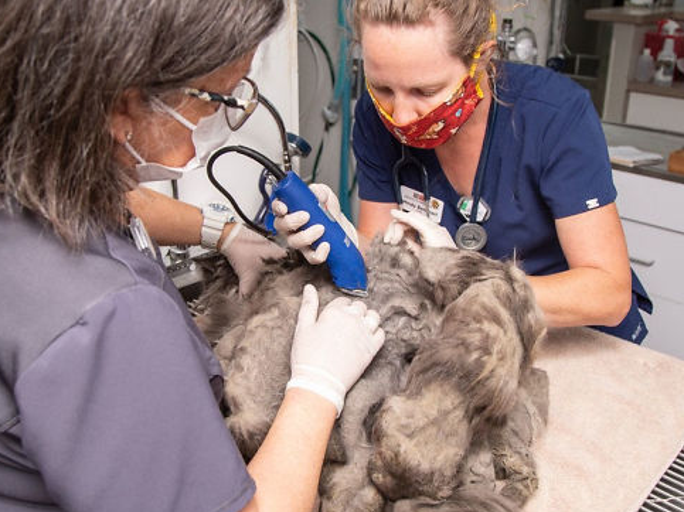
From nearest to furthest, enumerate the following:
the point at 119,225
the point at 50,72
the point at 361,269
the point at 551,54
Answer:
the point at 50,72
the point at 119,225
the point at 361,269
the point at 551,54

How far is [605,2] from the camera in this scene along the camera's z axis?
4239 millimetres

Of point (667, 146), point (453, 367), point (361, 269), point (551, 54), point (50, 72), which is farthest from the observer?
point (551, 54)

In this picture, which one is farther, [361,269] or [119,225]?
[361,269]

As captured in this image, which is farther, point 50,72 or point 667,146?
point 667,146

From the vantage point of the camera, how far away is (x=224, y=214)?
4.93 ft

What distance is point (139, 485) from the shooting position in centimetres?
64

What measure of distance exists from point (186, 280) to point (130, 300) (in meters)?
1.04

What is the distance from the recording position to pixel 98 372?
2.04 feet

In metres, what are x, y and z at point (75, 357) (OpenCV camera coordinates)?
(-0.24, 0.09, 0.61)

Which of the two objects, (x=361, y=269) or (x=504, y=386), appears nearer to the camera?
(x=504, y=386)

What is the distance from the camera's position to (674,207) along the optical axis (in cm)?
250

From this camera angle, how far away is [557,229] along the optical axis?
1.38m

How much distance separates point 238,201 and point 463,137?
0.65 metres

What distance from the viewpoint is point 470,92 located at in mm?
1311

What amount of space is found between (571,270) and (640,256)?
145 centimetres

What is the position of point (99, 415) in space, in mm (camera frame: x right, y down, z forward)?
(-225, 148, 625)

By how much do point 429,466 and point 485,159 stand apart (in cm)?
77

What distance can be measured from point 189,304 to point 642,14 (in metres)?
3.11

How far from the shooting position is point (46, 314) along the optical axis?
24.5 inches

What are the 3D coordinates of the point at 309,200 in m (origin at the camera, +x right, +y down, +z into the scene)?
(-0.05, -0.09, 1.10)

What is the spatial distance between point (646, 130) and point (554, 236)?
1.80m

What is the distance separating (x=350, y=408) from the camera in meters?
1.00
